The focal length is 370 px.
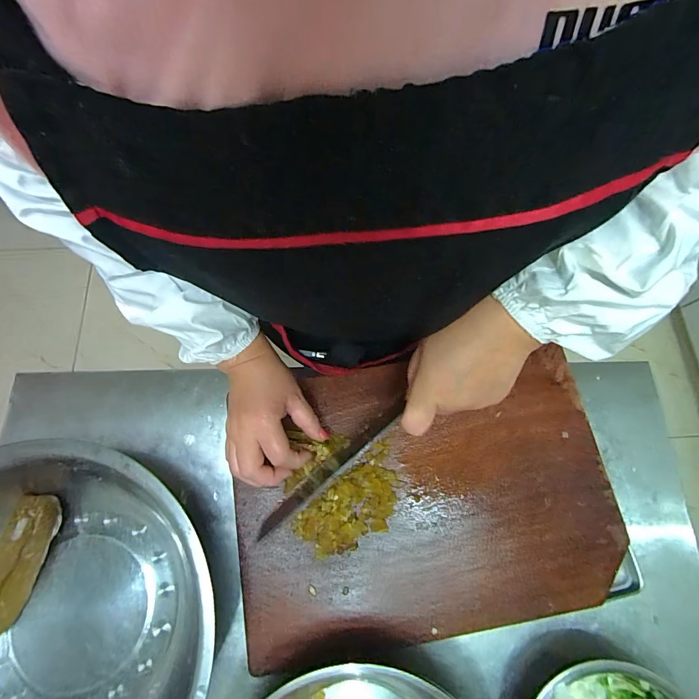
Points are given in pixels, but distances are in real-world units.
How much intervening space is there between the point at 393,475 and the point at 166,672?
290 mm

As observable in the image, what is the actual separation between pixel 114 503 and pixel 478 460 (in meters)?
0.405

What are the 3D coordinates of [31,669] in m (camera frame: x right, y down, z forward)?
(-0.321, 0.322, 0.373)

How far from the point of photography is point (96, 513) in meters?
0.410

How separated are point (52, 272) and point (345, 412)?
1713 millimetres

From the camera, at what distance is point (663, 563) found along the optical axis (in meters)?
0.400

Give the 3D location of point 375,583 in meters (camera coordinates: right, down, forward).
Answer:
(0.026, 0.233, 0.367)

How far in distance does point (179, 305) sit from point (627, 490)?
510 mm

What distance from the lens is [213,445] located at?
43.5 centimetres

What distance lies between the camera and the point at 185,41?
0.357 feet

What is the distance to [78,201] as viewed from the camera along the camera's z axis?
168mm

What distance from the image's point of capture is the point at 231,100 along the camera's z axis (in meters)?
0.116

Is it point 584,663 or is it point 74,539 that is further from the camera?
point 74,539

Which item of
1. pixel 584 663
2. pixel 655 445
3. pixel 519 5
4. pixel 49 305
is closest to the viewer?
pixel 519 5

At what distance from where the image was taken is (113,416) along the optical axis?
450 mm

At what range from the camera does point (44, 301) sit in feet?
4.997

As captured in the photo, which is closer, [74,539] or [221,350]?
[221,350]

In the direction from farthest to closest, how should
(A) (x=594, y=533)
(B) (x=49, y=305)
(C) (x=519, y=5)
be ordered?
(B) (x=49, y=305) > (A) (x=594, y=533) > (C) (x=519, y=5)

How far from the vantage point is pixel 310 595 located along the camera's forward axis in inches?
14.29

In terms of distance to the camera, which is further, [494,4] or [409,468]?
[409,468]

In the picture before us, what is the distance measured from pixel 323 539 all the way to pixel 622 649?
31.4 centimetres

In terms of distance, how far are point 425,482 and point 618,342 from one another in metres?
0.232

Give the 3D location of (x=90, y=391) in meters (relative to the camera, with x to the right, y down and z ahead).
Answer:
(-0.321, 0.051, 0.458)
